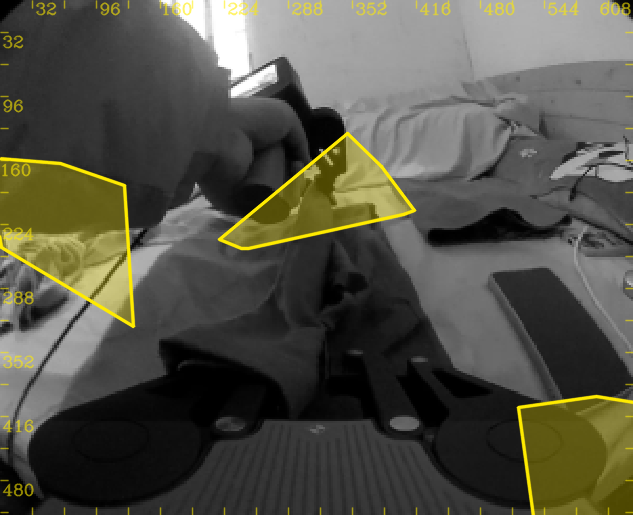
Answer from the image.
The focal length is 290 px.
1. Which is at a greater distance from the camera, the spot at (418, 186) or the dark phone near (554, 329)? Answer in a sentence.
Comparing the dark phone near (554, 329) and the spot at (418, 186), the more distant object is the spot at (418, 186).
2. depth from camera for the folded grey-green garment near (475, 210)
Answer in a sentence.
The folded grey-green garment near (475, 210) has a depth from the camera of 33.3 cm.
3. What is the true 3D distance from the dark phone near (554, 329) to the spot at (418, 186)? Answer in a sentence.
The actual distance between the dark phone near (554, 329) and the spot at (418, 186) is close to 34.5 cm.
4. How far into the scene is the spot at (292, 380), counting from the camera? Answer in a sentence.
The spot at (292, 380) has a depth from the camera of 8.4 cm.
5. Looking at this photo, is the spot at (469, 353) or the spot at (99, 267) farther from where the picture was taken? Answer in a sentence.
In this photo, of the spot at (469, 353) and the spot at (99, 267), the more distant one is the spot at (99, 267).
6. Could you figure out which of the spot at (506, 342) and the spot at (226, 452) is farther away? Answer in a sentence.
In terms of distance to the camera, between the spot at (506, 342) and the spot at (226, 452) the larger belongs to the spot at (506, 342).
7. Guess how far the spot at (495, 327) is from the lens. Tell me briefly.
The spot at (495, 327) is at a depth of 19.6 cm.
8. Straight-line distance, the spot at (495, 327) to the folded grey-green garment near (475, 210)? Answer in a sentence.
The distance from the spot at (495, 327) to the folded grey-green garment near (475, 210) is 19.2 cm.
